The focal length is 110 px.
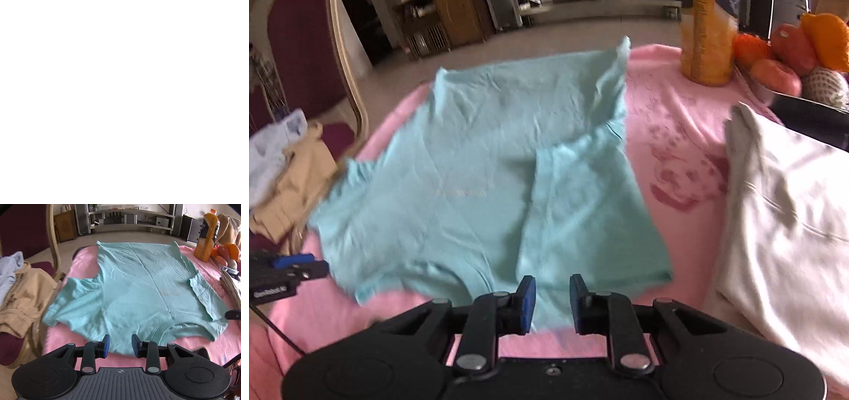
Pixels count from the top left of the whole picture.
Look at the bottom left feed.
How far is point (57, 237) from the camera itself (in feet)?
5.040

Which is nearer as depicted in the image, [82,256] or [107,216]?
[82,256]

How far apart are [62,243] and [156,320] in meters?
2.257

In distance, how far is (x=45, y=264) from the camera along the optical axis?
1.010 feet

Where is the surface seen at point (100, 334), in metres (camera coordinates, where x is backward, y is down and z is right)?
(-0.195, 0.042, -0.037)

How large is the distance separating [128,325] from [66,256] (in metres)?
1.448

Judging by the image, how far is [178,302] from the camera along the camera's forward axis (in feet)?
0.789

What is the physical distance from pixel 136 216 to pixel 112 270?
6.481 ft

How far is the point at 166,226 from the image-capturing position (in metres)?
1.628

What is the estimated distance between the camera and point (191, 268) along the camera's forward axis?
331 mm

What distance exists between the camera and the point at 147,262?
1.129 feet

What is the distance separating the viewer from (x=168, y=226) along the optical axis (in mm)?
1629

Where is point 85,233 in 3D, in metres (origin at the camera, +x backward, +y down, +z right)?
(-1.717, -1.499, -0.708)

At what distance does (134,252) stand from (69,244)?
173.6 cm

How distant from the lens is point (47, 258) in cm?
126.5

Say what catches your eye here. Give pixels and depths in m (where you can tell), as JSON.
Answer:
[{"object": "chair", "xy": [52, 241], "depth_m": 0.294}, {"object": "bottle", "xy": [207, 234]}, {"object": "shirt", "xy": [135, 288], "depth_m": 0.260}]

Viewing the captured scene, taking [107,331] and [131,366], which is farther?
[107,331]

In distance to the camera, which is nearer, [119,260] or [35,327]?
[35,327]
